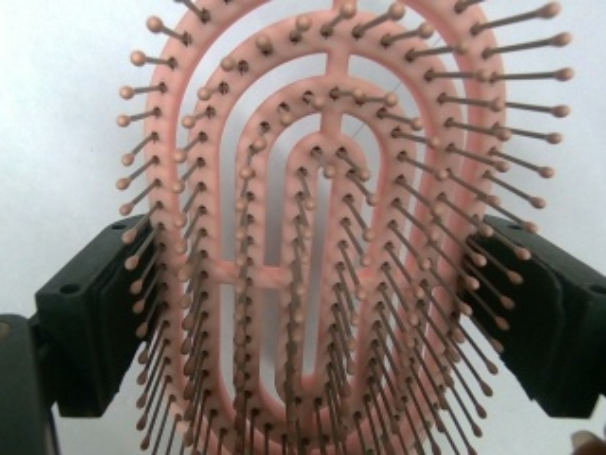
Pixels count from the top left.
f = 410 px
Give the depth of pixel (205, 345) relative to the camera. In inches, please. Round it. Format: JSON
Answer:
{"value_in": 3}
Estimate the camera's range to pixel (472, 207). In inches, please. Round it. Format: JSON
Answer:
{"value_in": 3}
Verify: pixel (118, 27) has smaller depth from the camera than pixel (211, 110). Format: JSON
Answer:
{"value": false}
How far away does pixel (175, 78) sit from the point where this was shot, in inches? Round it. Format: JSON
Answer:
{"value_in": 3}
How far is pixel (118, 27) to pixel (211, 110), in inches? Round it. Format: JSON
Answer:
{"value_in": 3}
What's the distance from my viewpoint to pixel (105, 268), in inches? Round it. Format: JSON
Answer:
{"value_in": 3}
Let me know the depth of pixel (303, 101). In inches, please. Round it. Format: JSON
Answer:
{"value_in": 3}
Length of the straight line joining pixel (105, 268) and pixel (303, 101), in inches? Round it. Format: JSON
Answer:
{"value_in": 2}
